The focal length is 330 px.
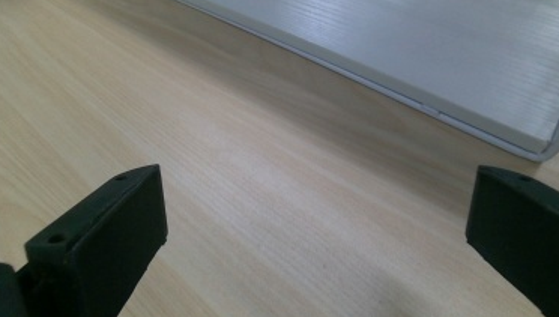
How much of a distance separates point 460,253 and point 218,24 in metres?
0.225

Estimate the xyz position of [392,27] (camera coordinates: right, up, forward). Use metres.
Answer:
(0.073, 0.084, 0.208)

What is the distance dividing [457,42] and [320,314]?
17.4 centimetres

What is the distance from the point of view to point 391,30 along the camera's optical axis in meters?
0.206

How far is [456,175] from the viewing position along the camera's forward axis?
0.162 m

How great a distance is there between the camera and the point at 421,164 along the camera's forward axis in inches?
6.59

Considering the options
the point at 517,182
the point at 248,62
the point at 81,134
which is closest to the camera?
the point at 517,182

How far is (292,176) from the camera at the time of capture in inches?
6.72

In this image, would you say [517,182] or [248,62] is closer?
[517,182]

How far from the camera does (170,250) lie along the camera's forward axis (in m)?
0.154

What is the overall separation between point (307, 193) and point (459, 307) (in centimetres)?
8.0

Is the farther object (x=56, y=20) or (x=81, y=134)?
(x=56, y=20)

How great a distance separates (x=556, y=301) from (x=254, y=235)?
0.112 metres

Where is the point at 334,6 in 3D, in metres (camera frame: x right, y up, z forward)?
(0.039, 0.106, 0.226)

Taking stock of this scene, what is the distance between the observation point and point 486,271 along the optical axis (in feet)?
0.445

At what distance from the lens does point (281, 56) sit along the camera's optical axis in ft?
0.742

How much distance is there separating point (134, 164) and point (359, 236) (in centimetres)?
12.8

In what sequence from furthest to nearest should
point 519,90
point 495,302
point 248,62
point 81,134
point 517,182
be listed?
point 248,62 > point 81,134 > point 519,90 > point 495,302 > point 517,182

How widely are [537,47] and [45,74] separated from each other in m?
0.326

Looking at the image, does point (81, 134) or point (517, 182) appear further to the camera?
point (81, 134)

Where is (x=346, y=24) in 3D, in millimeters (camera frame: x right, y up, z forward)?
(44, 89, 214)

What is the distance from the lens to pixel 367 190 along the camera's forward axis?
16.3 centimetres

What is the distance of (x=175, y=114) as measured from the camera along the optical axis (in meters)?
0.204
